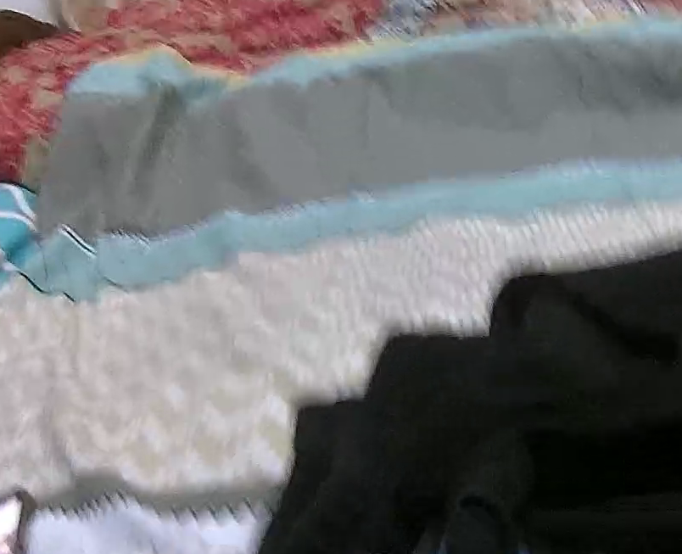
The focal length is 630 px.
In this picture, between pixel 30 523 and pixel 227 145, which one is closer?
pixel 30 523

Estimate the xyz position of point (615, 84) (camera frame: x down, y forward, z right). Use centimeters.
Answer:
(-21.7, 61.6, 28.1)

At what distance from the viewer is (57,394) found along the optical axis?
1.310ft

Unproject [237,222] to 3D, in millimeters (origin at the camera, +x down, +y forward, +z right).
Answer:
(-52, 587, -97)

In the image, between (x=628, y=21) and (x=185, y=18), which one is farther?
(x=185, y=18)

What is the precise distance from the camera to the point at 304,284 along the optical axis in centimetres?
43.5

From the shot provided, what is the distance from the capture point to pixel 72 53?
88.5 cm

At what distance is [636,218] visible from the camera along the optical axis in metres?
0.41

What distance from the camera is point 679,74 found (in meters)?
0.60

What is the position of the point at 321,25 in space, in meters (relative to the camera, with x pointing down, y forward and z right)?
(-0.412, 0.989, -0.048)

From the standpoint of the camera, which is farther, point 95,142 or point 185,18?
point 185,18

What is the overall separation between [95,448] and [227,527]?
0.412 feet

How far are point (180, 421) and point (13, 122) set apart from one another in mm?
605

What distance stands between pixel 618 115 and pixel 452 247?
309 millimetres

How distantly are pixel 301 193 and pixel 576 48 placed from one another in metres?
0.34

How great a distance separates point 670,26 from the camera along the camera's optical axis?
62.2cm

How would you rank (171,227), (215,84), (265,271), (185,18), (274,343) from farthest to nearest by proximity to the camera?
(185,18), (215,84), (171,227), (265,271), (274,343)

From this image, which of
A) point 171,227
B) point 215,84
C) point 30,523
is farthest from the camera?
point 215,84

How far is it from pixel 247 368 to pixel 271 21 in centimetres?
83.7

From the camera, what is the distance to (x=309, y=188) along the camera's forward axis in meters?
0.61

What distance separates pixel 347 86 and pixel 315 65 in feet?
0.25

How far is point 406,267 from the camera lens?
41.7 cm

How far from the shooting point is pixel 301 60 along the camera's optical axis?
79.1 cm
